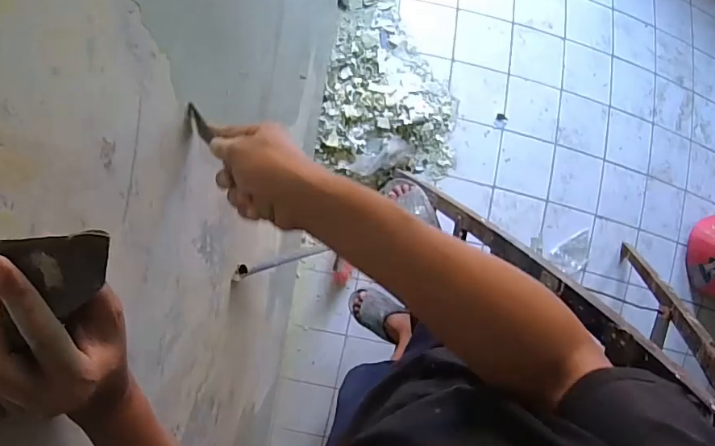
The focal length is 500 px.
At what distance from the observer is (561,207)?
1.774 meters

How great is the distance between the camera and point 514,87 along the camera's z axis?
1.751 meters

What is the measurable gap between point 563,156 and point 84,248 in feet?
5.982

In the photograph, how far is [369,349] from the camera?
5.750 ft

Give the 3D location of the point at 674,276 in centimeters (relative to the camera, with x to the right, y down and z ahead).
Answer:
(131.2, 14.2, 172.4)

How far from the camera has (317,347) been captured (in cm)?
186.0

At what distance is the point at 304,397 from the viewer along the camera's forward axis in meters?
1.768

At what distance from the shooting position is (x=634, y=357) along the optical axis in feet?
1.901

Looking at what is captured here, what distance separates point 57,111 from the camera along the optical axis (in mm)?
270

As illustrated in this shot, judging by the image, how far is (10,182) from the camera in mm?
232

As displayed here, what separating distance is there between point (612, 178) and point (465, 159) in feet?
1.971

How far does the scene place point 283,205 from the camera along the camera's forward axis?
0.407 meters

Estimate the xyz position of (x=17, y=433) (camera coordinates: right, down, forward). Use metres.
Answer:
(-0.218, 0.131, 0.244)

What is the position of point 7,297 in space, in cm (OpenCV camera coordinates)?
(-15.4, 2.8, 17.9)

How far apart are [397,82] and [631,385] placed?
155.1cm
